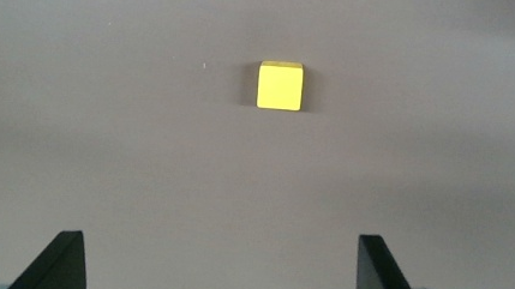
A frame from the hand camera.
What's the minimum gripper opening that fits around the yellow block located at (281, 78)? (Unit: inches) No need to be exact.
Just about 2in.
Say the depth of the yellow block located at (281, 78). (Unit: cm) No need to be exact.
Roughly 53cm.
